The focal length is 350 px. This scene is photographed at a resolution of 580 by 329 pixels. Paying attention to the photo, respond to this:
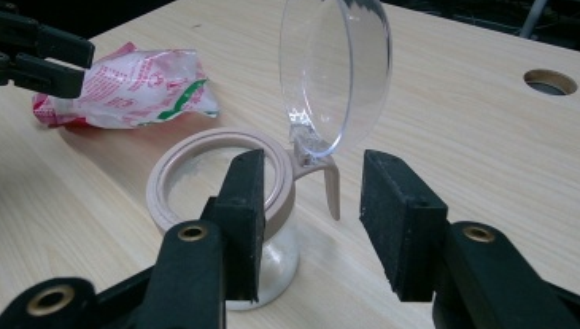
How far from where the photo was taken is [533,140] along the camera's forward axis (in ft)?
1.04

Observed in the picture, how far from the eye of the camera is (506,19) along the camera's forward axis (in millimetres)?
1692

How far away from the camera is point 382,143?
1.060 ft

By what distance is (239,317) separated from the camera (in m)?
0.23

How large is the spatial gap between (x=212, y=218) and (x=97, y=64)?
359 mm

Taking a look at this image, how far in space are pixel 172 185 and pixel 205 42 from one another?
0.34 meters

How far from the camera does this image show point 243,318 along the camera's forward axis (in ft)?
0.74

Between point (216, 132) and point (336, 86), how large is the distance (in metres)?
0.08

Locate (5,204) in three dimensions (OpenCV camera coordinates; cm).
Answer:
(-25.2, 3.5, 30.0)

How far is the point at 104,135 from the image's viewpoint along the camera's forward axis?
0.35m

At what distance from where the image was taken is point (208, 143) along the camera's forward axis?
20.6cm

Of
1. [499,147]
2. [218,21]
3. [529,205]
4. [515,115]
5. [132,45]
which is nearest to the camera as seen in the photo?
[529,205]

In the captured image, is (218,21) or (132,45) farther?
(218,21)

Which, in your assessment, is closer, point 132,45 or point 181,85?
point 181,85

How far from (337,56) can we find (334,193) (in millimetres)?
86

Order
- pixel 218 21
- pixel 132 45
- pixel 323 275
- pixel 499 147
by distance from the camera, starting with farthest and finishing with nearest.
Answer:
1. pixel 218 21
2. pixel 132 45
3. pixel 499 147
4. pixel 323 275

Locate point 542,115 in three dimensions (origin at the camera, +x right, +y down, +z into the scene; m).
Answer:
(0.246, -0.048, 0.338)

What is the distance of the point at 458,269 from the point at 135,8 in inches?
42.59

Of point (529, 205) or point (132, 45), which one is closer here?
point (529, 205)

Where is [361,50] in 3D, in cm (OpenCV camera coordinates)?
(2.5, -4.0, 11.9)

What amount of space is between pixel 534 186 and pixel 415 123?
111 mm

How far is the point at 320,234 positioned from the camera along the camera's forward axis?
0.863ft

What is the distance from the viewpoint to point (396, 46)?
1.430 ft
